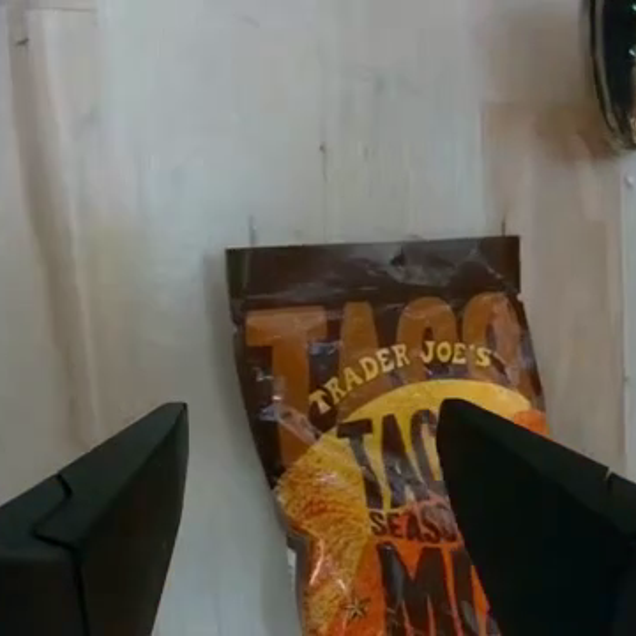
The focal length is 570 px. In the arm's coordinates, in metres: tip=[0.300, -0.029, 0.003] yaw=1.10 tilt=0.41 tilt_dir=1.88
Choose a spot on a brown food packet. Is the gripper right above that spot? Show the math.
Brown food packet: pixel (384, 324)
Where the gripper would land: (301, 413)
Offset right in the picture ≈ 0.021 m
Offset up in the picture ≈ 0.018 m
Picture right, in the arm's axes = (cos(yaw), sin(yaw)) = (cos(1.10), sin(1.10)) = (0.454, 0.891)
Picture up, in the arm's axes = (-sin(yaw), cos(yaw)) = (-0.891, 0.454)
Move = offset right · picture right + offset up · picture up = 0.021 · (0.454, 0.891) + 0.018 · (-0.891, 0.454) = (-0.007, 0.027) m
Goal = tip + move = (0.300, -0.029) + (-0.007, 0.027) = (0.293, -0.002) m
Length of the move = √((-0.007)² + 0.027²) = 0.028 m
Lined up (within 0.02 m)? 0.028 ≥ 0.02, so no
